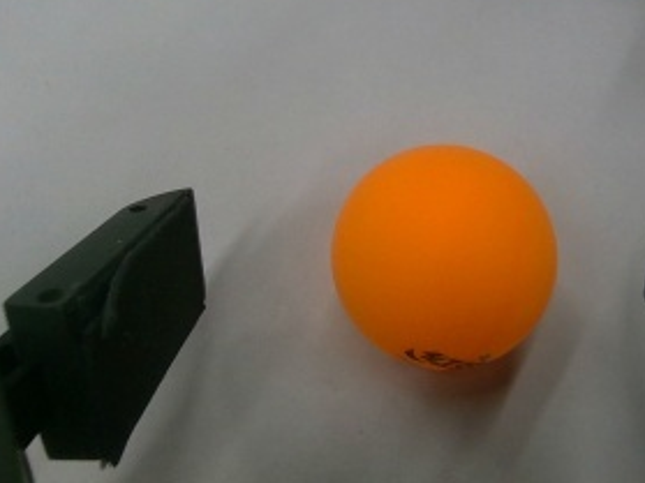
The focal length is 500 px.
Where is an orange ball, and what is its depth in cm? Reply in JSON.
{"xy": [445, 253], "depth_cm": 7.5}
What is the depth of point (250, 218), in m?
0.114
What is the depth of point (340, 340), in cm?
10.4
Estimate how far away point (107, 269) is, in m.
0.063
